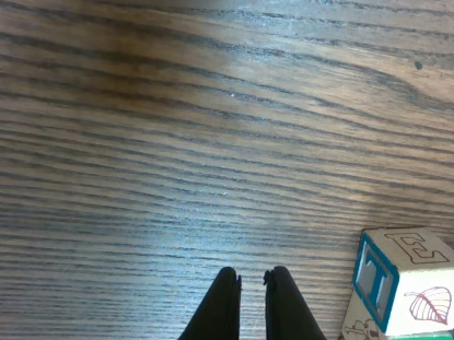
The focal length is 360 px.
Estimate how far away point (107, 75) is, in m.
0.113
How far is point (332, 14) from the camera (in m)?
0.118
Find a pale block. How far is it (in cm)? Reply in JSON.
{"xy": [414, 274], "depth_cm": 12.6}
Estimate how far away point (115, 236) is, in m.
0.134
